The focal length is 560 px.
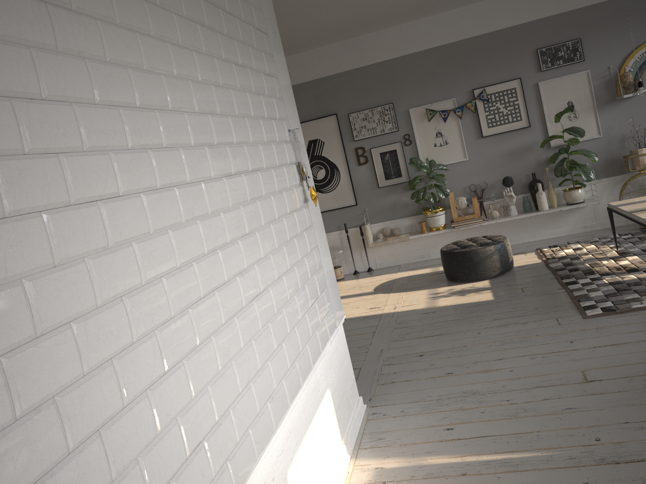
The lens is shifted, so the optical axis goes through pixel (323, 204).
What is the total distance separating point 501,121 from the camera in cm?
685

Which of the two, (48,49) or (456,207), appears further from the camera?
(456,207)

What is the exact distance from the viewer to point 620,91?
21.3 ft

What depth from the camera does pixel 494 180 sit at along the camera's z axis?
698 centimetres

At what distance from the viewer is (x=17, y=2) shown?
121cm

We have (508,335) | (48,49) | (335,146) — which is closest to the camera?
(48,49)

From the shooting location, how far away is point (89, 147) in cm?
135

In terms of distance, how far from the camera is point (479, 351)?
12.8 feet

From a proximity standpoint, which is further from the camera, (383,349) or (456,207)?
(456,207)

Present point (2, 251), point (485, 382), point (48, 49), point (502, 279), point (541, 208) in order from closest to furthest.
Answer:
point (2, 251), point (48, 49), point (485, 382), point (502, 279), point (541, 208)

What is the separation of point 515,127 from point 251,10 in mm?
4830

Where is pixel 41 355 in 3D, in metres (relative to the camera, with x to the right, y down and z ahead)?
(-0.54, 0.29, 1.08)

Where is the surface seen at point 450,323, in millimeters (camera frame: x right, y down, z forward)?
(1054, 989, 4606)

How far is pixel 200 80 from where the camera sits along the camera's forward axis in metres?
2.07

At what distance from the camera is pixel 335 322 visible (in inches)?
124

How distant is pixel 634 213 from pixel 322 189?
3.80 metres

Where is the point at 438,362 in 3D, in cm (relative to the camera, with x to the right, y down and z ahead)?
(80, 110, 387)

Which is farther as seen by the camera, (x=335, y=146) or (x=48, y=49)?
(x=335, y=146)

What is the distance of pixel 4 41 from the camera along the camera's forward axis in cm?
116

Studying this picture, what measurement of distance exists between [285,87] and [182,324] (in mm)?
1871

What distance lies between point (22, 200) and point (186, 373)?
694mm

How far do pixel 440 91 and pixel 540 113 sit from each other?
1.23 metres

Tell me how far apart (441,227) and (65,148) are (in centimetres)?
602
